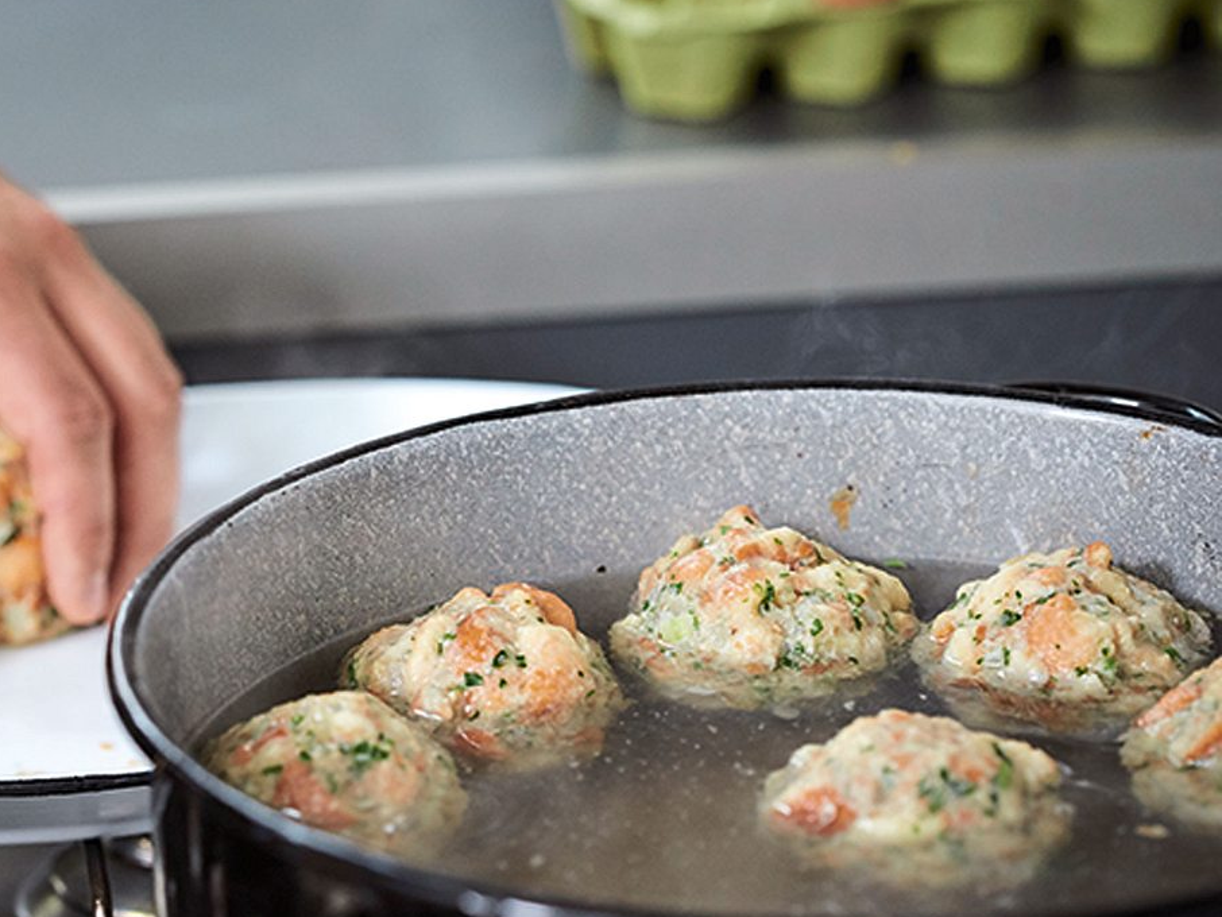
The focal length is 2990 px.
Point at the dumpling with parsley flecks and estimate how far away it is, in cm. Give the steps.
Location: (920, 803)
Edge pixels: (761, 796), (1068, 812)
Apparent size = √((1068 - 761)² + (812 - 796)²) = 307 px
Real size ≈ 6.5 cm
Depth = focal length × real size / apparent size = 2990 × 6.5 / 307 = 63.3 cm
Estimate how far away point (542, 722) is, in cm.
68.3
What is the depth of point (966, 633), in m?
0.70
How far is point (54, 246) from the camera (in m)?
0.91
